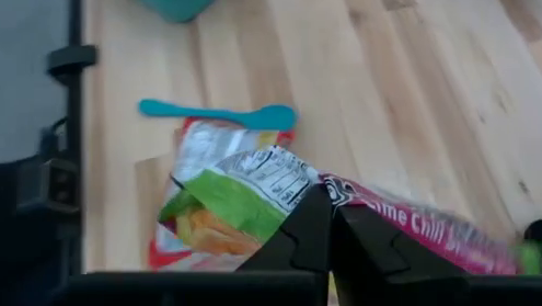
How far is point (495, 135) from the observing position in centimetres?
34.1

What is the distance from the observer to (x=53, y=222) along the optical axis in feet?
1.163

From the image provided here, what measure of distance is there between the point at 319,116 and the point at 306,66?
65 mm

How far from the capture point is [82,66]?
1.428 feet

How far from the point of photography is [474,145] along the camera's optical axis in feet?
1.118

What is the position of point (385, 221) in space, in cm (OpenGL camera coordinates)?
(2.5, -1.5, -7.7)

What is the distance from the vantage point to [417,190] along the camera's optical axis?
13.15 inches

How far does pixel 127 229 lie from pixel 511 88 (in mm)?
419

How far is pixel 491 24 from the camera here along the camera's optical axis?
0.384 m

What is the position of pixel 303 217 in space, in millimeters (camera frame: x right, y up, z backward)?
(8, -15, -81)

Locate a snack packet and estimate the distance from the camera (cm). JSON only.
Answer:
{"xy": [253, 191], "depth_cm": 13.2}

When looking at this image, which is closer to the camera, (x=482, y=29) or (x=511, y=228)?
(x=511, y=228)

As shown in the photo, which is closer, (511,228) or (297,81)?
(511,228)

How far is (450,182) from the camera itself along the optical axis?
33.2cm

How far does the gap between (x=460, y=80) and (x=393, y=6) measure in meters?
0.122

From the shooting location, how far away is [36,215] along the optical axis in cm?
33.4

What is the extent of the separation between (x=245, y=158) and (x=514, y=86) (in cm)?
35.2

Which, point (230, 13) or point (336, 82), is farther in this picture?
point (230, 13)
